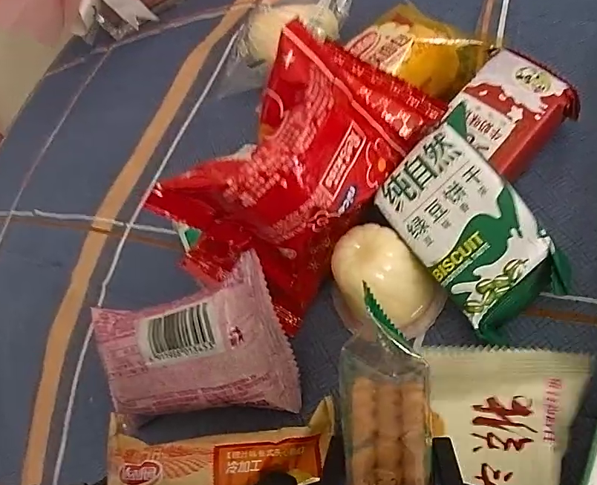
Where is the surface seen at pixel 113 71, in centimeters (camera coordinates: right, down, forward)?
(-19.8, -18.4, 43.2)

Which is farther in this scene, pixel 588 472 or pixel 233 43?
pixel 233 43

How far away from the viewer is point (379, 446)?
0.307 ft

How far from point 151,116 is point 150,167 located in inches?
2.36

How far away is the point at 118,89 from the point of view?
40.0 cm

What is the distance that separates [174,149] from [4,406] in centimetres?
22.7

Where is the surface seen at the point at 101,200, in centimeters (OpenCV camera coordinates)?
(-14.6, -3.6, 31.7)

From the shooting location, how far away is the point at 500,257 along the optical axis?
137 mm

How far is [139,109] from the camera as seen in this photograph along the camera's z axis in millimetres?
354

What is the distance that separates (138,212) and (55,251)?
0.312 feet

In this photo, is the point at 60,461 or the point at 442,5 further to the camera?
the point at 442,5

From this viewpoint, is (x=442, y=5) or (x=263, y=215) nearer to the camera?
(x=263, y=215)

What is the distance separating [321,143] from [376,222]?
41mm

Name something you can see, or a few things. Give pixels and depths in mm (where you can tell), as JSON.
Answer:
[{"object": "red packet", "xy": [318, 171], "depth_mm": 142}, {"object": "green-and-white biscuit pack", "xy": [474, 223], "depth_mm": 144}, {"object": "tabletop", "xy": [6, 267], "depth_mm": 361}, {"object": "clear biscuit sleeve", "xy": [386, 438]}, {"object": "cream sachet", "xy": [514, 423], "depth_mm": 122}]

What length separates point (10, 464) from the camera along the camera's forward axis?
253mm

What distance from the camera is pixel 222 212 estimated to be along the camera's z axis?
0.155 meters

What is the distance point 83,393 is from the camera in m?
0.241

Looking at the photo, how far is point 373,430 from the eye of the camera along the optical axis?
0.095m
